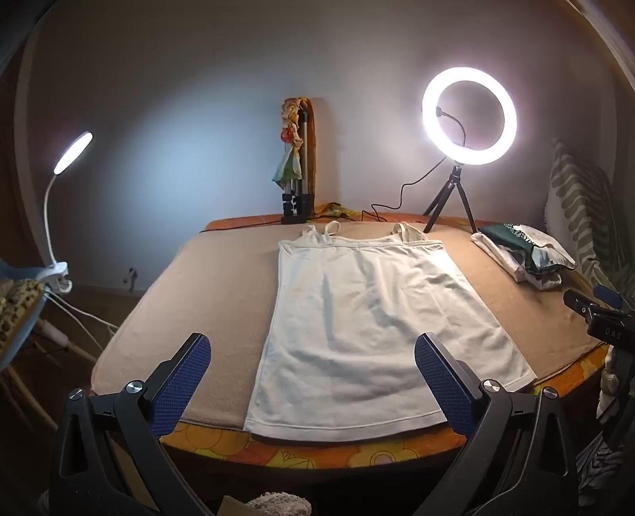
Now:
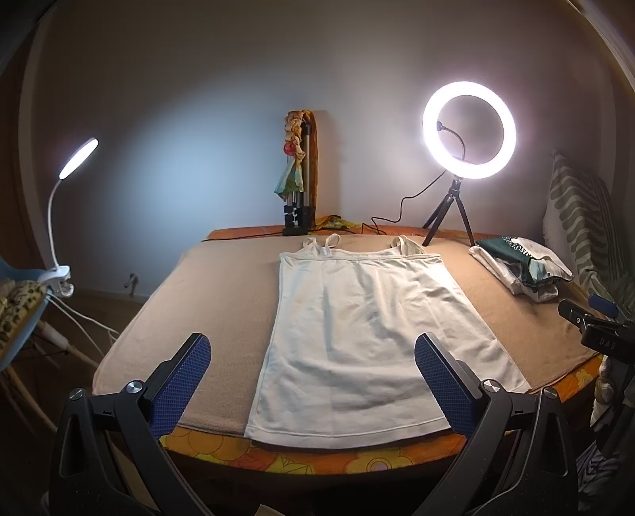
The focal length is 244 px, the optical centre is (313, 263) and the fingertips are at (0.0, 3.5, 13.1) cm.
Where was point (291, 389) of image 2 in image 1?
[291, 380]
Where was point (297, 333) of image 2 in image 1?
[297, 322]
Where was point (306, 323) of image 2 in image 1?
[306, 312]
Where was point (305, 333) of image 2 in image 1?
[305, 322]
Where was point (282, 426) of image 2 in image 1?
[282, 419]
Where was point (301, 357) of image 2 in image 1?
[301, 347]
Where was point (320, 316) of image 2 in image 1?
[320, 305]
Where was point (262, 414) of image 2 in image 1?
[261, 407]
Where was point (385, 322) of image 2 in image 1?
[387, 310]
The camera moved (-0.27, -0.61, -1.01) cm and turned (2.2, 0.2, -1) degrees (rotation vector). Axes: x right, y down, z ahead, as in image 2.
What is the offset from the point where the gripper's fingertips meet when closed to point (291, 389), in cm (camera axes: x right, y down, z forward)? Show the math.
Match in image 1: (291, 380)
Lens distortion: too large to triangulate
Estimated depth ~ 27.3 cm
Right of the camera ~ -2.6 cm
Down from the camera ~ 15.6 cm
From the fingertips = (right, down, depth) - fingertips = (-2.6, 15.6, 27.3) - (0.0, 3.5, 13.1) = (-2.6, 12.1, 14.2) cm
Would closing now pinch that exact spot? no
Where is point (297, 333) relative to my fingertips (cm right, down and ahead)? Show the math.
Match in image 1: (297, 322)
Lens distortion: small
With the camera's turn undone = (297, 322) rotated by (-2.2, -0.2, 1) degrees = (295, 332)
Parallax in x = 295 - 297 = -2 px, too small to triangulate
Estimated depth ~ 35.3 cm
Right of the camera ~ -2.3 cm
Down from the camera ~ 10.5 cm
From the fingertips = (right, down, depth) - fingertips = (-2.3, 10.5, 35.3) - (0.0, 3.5, 13.1) = (-2.3, 7.0, 22.2) cm
Would closing now pinch that exact spot? no
